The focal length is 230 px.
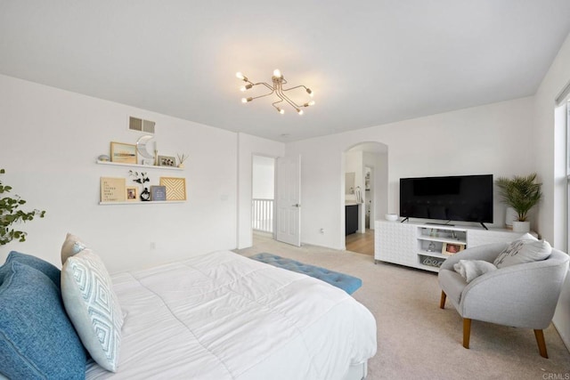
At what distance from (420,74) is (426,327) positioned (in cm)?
244

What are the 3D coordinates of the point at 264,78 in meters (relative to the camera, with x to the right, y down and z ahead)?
(-0.22, -1.18, 2.46)

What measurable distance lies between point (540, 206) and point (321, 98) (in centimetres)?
281

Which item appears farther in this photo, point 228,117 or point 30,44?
point 228,117

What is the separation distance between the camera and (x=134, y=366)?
0.85 metres

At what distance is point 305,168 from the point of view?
17.7 ft

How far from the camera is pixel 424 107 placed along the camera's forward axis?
10.9 ft

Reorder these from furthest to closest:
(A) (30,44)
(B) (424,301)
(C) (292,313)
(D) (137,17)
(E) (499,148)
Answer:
1. (E) (499,148)
2. (B) (424,301)
3. (A) (30,44)
4. (D) (137,17)
5. (C) (292,313)

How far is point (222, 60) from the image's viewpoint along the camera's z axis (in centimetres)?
216

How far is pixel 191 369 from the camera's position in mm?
821

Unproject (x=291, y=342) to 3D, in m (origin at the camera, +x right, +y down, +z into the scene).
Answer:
(0.03, 0.66, 1.01)

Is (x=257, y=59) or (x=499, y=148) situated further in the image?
(x=499, y=148)

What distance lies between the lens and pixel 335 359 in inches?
45.8

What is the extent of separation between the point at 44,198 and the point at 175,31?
251 cm

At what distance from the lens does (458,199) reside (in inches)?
130

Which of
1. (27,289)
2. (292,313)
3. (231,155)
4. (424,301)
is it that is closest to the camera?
(27,289)

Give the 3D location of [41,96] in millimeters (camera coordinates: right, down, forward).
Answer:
(-2793, -1072, 2666)

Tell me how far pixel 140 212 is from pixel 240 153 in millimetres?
2086

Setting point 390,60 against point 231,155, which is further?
point 231,155

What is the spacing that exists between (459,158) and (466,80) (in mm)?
1322

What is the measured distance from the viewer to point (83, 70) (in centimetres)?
236

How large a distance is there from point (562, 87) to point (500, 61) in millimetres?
512

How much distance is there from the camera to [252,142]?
4.95m
